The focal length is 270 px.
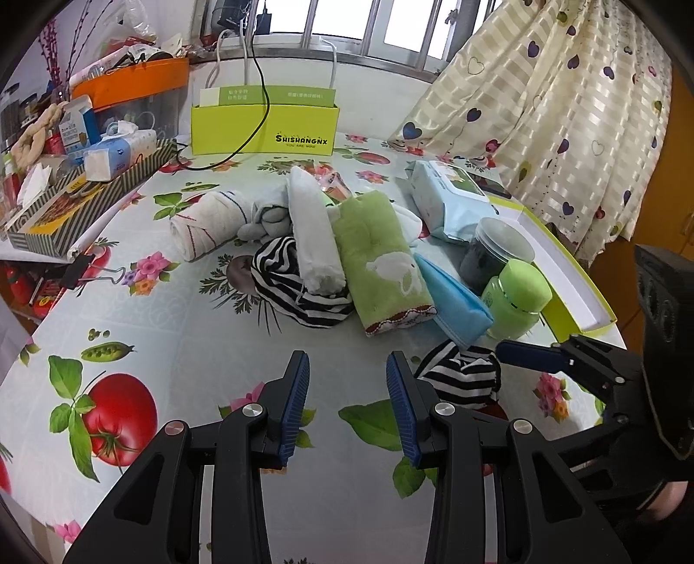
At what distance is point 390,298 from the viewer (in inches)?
7.09

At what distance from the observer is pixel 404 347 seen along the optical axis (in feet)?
0.64

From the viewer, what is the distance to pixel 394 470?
13.1 centimetres

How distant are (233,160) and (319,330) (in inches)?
14.22

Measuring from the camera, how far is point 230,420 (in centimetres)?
7.2

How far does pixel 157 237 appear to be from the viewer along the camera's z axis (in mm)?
230

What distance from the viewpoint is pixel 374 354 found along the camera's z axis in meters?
0.19

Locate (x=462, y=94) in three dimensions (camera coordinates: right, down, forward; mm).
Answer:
(287, -482, 474)

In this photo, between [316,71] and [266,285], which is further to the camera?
[316,71]

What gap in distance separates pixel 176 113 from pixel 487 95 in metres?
0.77

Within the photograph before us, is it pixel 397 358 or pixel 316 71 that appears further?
pixel 316 71

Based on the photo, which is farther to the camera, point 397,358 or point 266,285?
point 266,285

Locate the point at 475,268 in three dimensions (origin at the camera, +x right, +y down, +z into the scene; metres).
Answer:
(0.133, -0.023, 0.250)

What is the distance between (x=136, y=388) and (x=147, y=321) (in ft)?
0.19

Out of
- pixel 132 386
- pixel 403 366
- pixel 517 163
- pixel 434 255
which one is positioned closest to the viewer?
pixel 403 366

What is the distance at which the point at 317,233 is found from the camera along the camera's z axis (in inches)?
7.34

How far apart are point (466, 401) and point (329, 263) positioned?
0.13 meters

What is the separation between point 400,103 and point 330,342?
625 millimetres

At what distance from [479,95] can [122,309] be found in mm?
749

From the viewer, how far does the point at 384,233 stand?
0.664ft

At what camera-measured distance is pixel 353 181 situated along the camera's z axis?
0.39m

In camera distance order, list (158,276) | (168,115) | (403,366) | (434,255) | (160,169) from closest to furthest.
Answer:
1. (403,366)
2. (158,276)
3. (434,255)
4. (160,169)
5. (168,115)

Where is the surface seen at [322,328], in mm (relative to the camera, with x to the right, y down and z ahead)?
(-16, 27, 195)
